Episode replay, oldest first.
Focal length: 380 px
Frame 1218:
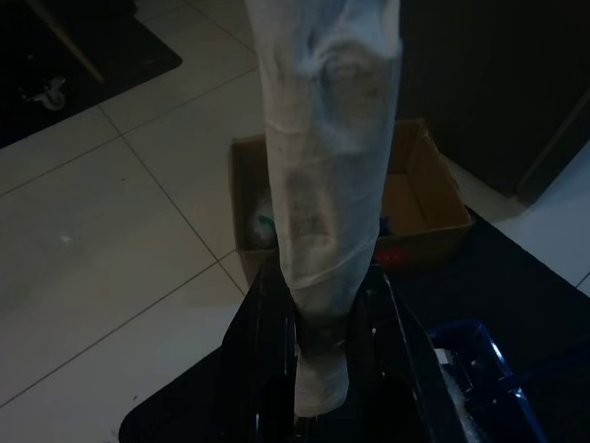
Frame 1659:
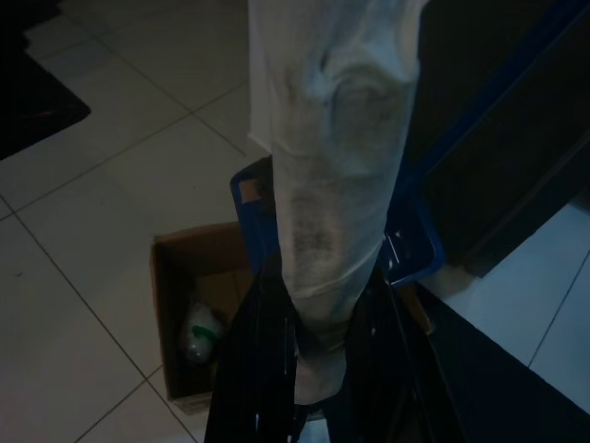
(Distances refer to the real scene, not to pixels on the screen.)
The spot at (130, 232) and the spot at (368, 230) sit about 862 mm from each other.
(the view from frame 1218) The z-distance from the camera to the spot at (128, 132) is 1035 mm.
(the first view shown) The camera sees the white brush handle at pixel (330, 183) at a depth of 60 mm.
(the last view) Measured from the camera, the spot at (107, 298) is 768 mm away.
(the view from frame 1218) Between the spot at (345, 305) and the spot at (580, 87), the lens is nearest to the spot at (345, 305).
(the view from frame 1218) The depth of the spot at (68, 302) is 798 mm.
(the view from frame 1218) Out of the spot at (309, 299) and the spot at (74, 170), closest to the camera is the spot at (309, 299).
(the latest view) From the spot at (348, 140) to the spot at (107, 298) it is 827 mm.
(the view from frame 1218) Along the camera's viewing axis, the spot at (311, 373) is 92 mm out.
